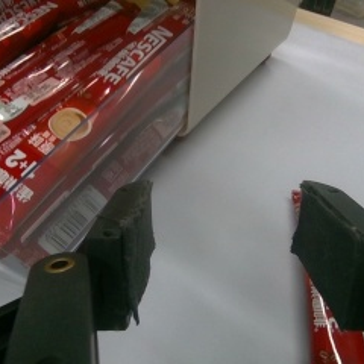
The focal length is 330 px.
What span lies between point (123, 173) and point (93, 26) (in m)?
0.077

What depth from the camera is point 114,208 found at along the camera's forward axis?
84mm

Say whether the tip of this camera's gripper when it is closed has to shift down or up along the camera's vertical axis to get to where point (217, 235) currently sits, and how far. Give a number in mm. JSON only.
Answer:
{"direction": "down", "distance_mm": 21}

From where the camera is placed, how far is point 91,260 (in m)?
0.072

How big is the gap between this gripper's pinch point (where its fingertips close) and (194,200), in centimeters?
7.0

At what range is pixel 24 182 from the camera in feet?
0.381

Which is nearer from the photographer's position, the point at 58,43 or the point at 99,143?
the point at 99,143

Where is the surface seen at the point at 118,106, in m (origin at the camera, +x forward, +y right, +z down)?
(0.134, -0.025, -0.030)

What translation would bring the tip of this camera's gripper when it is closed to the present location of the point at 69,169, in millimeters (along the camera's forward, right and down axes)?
(13, -55, -11)

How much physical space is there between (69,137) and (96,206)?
0.038m

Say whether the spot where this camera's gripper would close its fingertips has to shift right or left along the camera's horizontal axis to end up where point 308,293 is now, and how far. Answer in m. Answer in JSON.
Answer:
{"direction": "right", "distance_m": 0.044}

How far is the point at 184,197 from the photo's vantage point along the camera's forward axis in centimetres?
18.3

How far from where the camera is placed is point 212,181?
7.54 inches

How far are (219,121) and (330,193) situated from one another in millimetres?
145

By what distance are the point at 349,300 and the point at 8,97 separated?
14.6 centimetres

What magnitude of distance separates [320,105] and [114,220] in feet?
0.715

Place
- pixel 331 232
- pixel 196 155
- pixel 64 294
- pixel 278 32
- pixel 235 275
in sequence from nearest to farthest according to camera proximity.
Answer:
pixel 64 294, pixel 331 232, pixel 235 275, pixel 196 155, pixel 278 32

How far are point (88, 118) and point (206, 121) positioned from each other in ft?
0.367

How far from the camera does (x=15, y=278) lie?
14.5cm

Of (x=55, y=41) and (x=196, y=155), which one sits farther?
(x=196, y=155)

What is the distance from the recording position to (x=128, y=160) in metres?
0.157

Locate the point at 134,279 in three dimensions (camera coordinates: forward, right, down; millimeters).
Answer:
(78, -11, 23)

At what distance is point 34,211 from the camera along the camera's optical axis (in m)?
0.119

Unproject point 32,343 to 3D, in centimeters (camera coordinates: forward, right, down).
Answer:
(4.9, -2.2, 2.4)

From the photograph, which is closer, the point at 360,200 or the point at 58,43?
the point at 58,43

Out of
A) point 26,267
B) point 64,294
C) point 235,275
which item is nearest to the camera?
point 64,294

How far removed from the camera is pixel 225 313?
0.143 metres
